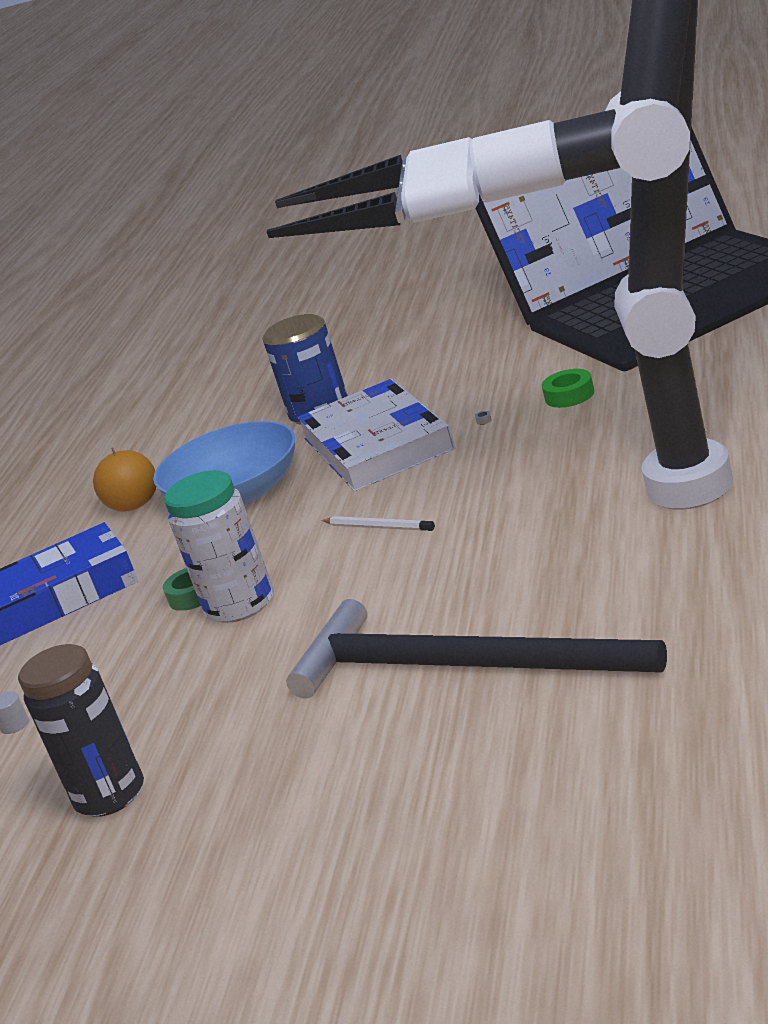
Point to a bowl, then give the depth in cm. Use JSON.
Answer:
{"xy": [234, 457], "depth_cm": 177.1}

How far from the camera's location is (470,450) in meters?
1.661

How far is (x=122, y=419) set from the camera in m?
2.004

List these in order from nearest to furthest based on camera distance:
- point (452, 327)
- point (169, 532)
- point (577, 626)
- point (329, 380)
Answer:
1. point (577, 626)
2. point (169, 532)
3. point (329, 380)
4. point (452, 327)

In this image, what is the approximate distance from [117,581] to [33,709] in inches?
15.11

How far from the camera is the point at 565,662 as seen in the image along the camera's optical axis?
125.7cm

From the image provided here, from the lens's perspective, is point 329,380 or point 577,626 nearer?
point 577,626

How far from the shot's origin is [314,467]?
172.8 cm

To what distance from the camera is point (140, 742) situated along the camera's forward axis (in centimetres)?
134.7

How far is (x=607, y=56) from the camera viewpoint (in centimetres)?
292.4

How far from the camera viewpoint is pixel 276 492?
1.699 meters

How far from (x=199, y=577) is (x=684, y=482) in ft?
1.477

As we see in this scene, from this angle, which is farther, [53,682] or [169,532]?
[169,532]

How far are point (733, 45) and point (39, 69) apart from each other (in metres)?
2.419

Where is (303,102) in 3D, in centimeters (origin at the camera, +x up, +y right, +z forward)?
(84.5, -16.6, 326.6)

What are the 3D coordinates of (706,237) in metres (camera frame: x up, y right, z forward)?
(0.340, 0.400, 1.961)

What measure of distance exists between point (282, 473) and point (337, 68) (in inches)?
79.27

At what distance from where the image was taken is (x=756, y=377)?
1630mm
